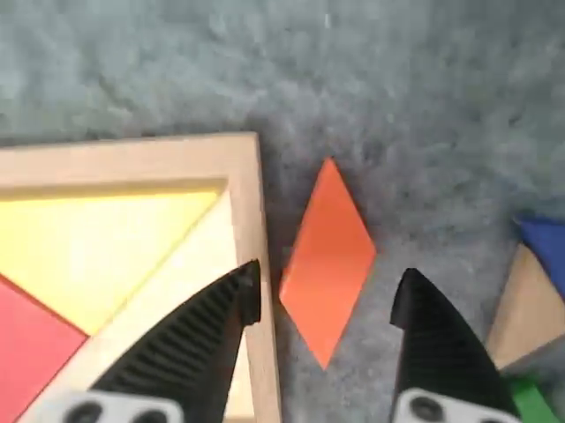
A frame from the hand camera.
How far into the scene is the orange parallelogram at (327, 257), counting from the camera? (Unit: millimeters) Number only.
130
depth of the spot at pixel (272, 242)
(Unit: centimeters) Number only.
13.8
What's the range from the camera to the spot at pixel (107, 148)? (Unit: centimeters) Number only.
12.2
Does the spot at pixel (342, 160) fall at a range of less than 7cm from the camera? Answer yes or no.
no
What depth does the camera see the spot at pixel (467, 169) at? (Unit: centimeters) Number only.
12.7
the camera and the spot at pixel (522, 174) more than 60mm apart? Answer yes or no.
yes
